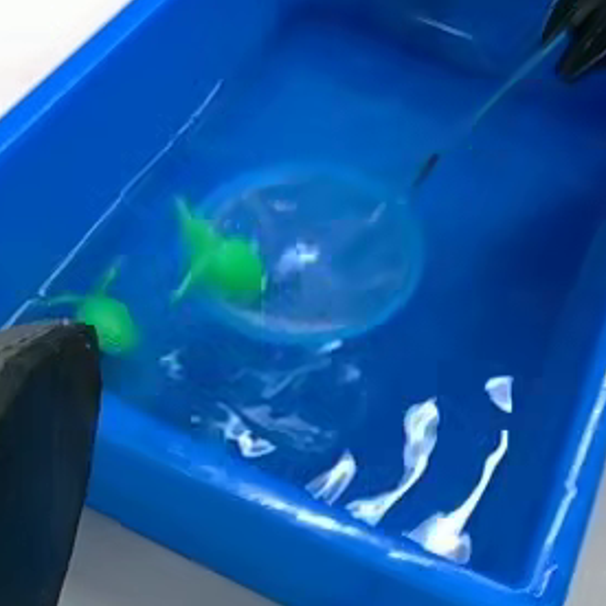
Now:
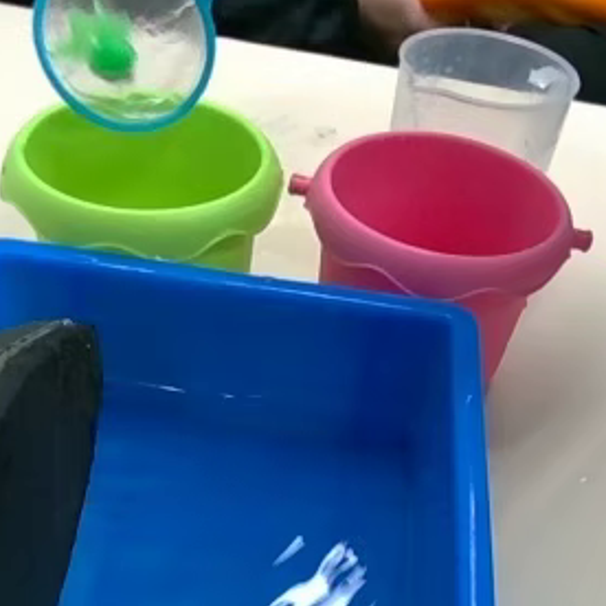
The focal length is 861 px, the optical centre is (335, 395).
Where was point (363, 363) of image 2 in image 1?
out of view
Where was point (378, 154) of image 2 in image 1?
out of view
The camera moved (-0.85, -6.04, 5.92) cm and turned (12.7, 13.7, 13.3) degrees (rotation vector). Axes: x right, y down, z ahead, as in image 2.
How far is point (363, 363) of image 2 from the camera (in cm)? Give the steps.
Match in image 1: out of view, so can't triangulate
Depth by eye ≈ 32.2 cm
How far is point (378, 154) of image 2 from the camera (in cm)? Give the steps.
Match in image 1: out of view, so can't triangulate
Depth by eye ≈ 37.6 cm
